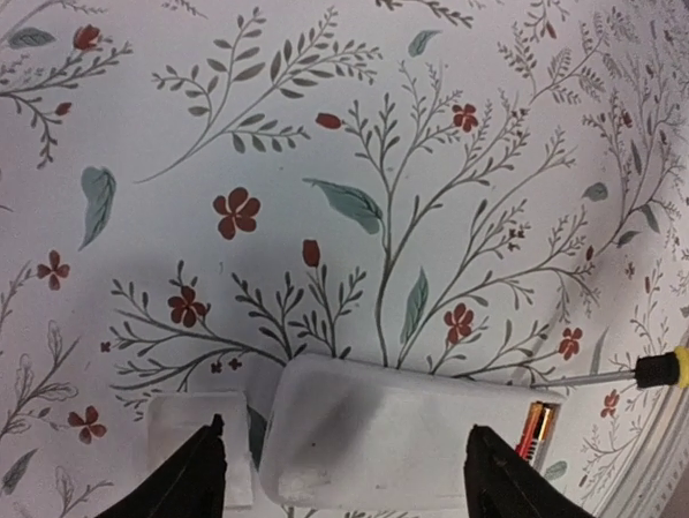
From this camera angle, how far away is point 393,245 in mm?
145

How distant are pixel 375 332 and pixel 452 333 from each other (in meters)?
0.034

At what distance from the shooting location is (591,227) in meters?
0.182

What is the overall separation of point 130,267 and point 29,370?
5.6cm

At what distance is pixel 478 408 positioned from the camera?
0.135 meters

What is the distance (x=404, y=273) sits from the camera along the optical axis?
0.147m

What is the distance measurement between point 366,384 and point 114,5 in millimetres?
171

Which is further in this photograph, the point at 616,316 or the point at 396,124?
the point at 616,316

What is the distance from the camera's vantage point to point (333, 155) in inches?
5.49

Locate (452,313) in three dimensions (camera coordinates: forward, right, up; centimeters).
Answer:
(15.2, 4.3, -2.2)

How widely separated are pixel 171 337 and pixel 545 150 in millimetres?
184

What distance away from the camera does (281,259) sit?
13.3 cm

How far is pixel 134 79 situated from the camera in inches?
4.62

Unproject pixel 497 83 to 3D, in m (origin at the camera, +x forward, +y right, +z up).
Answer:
(0.165, 0.073, 0.083)

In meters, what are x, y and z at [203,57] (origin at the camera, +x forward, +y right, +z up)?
(0.125, -0.052, 0.074)

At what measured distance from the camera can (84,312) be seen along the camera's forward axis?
0.111 m

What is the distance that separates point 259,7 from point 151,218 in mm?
92

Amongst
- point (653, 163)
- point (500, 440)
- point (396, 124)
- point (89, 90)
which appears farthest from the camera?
point (653, 163)

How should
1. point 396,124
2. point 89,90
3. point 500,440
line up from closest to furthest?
point 500,440
point 89,90
point 396,124

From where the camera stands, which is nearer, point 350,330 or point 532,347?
point 350,330

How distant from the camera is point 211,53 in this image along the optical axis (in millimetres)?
126

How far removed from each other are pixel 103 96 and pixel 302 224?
0.087m
